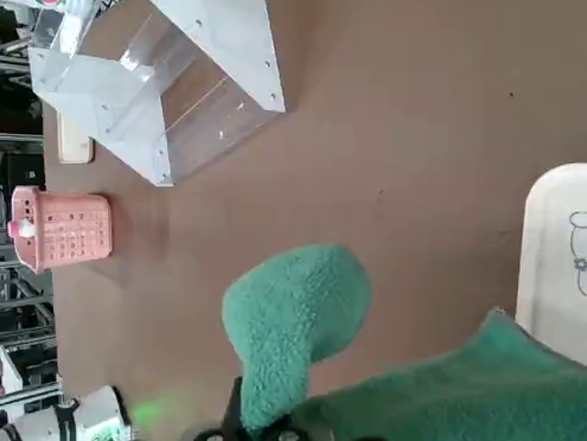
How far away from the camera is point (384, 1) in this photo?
0.472 metres

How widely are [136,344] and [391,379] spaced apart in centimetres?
98.7

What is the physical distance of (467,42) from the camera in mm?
406

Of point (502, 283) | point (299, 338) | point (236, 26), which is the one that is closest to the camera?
point (299, 338)

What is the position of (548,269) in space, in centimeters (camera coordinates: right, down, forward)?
(20.1, 3.9, 35.9)

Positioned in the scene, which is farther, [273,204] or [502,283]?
[273,204]

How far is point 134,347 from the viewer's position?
3.503 feet

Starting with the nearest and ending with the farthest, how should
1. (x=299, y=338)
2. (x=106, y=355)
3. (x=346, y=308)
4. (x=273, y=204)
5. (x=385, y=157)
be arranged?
(x=299, y=338) → (x=346, y=308) → (x=385, y=157) → (x=273, y=204) → (x=106, y=355)

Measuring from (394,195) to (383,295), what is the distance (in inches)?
4.26

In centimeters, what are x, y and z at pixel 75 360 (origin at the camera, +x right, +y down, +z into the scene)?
(-72.5, 46.8, 150.1)

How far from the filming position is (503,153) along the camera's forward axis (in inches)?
15.17

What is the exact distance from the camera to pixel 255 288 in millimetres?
151

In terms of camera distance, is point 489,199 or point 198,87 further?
point 198,87

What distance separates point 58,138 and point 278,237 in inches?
43.79

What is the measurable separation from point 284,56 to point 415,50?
0.205 metres

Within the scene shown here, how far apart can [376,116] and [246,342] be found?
1.286 ft

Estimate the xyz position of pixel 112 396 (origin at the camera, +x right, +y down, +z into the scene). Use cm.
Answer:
(-46.3, 45.0, 115.0)

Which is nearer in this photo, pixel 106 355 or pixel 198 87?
pixel 198 87

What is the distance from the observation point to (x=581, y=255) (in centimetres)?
34.1

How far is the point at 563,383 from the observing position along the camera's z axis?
0.538ft

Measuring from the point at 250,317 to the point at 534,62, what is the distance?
0.338 metres

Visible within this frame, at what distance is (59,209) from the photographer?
1.031 m

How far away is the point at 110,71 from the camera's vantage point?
82.2 centimetres
